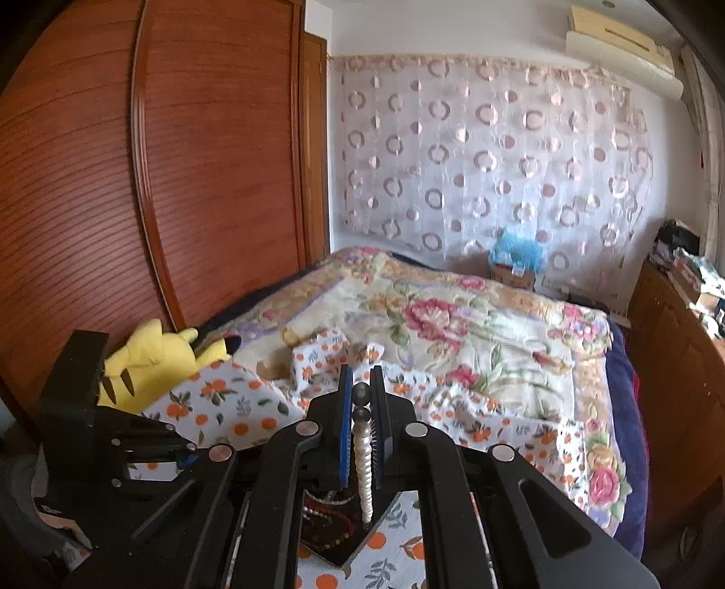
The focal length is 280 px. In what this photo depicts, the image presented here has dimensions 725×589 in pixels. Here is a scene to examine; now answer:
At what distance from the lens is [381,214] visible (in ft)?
6.713

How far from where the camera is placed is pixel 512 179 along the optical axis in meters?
1.468

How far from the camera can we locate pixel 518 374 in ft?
2.456

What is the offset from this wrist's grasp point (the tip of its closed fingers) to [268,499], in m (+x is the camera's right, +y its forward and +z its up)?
(-0.023, -0.078, -0.009)

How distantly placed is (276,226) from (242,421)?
0.971 metres

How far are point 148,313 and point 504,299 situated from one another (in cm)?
137.8

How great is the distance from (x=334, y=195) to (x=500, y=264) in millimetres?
1392

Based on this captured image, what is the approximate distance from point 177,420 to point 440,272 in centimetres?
122.6

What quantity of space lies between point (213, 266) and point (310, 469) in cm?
101.0

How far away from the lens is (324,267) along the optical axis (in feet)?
4.251

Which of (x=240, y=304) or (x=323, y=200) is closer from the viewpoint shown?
(x=240, y=304)

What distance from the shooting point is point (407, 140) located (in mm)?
1658

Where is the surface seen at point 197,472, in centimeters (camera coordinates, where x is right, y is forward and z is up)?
(-4.3, 5.5, -4.4)

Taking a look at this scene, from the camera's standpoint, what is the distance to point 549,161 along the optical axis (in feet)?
4.154

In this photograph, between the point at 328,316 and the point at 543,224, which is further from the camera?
the point at 543,224

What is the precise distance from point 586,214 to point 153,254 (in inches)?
86.11

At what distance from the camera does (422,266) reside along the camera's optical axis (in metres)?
1.375

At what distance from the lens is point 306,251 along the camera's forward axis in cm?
136.2

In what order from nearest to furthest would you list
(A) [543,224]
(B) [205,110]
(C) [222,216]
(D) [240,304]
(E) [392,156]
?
(B) [205,110] → (C) [222,216] → (D) [240,304] → (A) [543,224] → (E) [392,156]

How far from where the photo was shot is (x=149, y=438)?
14.6 cm

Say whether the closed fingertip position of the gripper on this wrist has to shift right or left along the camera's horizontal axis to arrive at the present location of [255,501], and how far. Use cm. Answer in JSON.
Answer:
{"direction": "left", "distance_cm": 2.6}

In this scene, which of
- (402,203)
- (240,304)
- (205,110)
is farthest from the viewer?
(402,203)

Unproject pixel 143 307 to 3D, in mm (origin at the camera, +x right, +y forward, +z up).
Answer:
(-712, 710, -7)

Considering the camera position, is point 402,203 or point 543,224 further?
point 402,203

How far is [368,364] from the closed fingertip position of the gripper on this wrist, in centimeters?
58.2

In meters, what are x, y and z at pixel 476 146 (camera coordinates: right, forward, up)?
(0.736, 1.469, 1.024)

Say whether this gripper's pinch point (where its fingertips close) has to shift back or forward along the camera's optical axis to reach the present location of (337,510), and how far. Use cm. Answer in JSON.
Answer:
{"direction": "forward", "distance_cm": 8.6}
